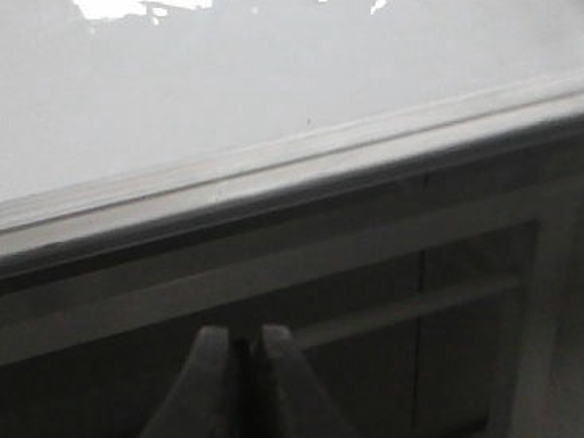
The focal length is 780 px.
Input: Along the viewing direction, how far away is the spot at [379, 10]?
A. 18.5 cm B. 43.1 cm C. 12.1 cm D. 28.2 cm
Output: D
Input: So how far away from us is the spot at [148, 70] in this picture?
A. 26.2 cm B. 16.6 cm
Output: A
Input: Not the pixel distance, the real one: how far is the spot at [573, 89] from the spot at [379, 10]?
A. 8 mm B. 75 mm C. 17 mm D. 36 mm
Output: B
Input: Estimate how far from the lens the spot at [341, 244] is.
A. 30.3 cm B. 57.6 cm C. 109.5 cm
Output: A
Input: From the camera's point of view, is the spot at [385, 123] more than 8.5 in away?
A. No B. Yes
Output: B
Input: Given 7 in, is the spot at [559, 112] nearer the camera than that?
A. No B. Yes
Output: A
